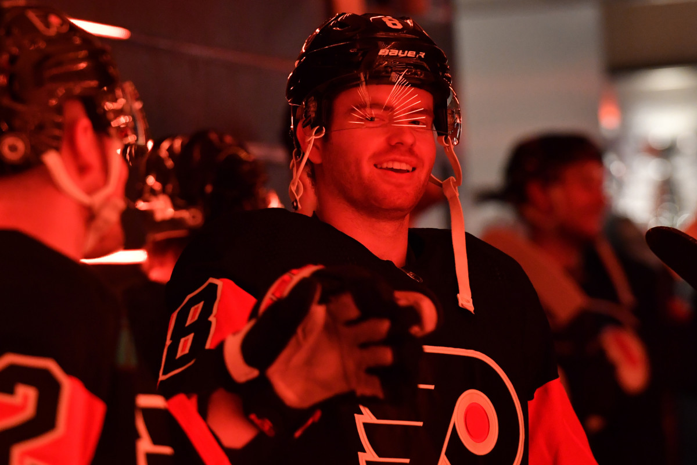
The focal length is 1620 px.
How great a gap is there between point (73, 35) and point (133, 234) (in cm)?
181

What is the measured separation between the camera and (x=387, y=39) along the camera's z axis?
3.22 m

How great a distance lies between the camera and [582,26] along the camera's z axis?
46.4 ft

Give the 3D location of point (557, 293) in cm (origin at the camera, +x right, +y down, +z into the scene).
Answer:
(82, 24, 635)

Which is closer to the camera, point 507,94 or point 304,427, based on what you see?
point 304,427

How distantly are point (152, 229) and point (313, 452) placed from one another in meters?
1.45

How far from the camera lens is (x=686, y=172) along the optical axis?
14.1 meters

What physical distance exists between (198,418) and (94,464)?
247 millimetres

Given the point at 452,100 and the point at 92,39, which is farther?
the point at 452,100

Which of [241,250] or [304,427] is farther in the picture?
[241,250]

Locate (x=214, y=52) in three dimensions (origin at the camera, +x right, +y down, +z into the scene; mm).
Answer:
(-462, -619, 5555)

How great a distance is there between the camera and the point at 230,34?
19.1 feet

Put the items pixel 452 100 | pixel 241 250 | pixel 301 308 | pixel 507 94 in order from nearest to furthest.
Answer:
pixel 301 308
pixel 241 250
pixel 452 100
pixel 507 94

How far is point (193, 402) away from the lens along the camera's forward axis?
7.97 feet

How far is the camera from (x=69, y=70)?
228 cm

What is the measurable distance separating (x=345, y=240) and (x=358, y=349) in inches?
36.5

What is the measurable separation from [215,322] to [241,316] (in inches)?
3.9

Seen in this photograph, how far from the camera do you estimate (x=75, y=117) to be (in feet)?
7.47

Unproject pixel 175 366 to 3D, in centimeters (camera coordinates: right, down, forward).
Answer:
(-28, 21, 258)

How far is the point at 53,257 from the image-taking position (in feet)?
7.06

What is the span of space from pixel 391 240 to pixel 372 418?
0.62 m

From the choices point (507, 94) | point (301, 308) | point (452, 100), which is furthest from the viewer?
point (507, 94)

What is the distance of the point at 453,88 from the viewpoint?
354cm
